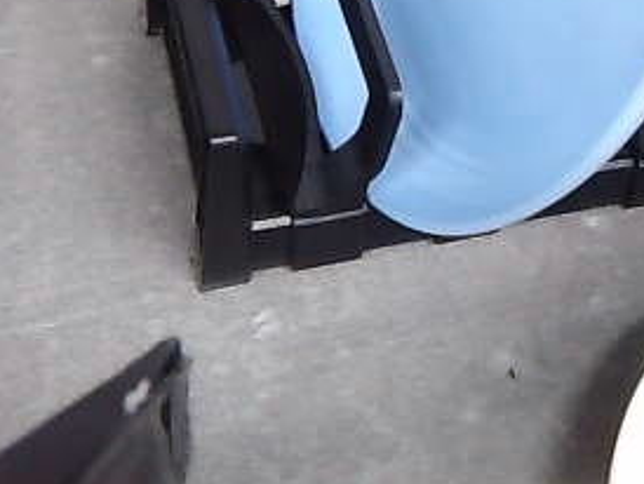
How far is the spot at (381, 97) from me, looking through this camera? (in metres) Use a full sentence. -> The range from the camera to the spot at (381, 97) is 0.310 metres.
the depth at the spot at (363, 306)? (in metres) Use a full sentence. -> Relative to the camera, the spot at (363, 306) sits at a depth of 0.357 metres.
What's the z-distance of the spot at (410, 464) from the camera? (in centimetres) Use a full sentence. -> The spot at (410, 464) is at a depth of 33.2 centimetres.
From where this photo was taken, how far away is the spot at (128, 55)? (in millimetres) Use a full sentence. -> The spot at (128, 55) is at a depth of 399 millimetres.
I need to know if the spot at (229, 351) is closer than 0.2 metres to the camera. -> No.
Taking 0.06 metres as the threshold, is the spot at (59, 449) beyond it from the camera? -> Yes.
